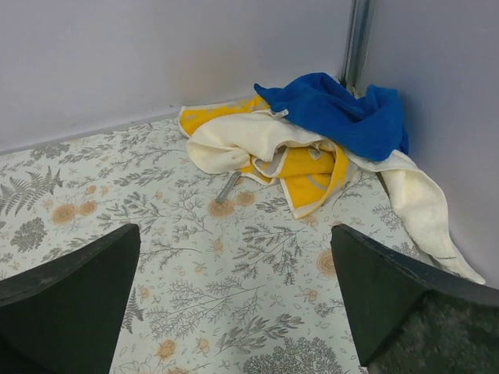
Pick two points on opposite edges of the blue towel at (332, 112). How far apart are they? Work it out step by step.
Actual span ≈ 23.0 cm
Opposite edges: (261, 96), (404, 130)
Span in the image = sqrt((404 - 261)^2 + (130 - 96)^2) = 147 px
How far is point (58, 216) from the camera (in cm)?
55.3
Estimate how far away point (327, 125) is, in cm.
48.4
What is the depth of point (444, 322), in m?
0.07
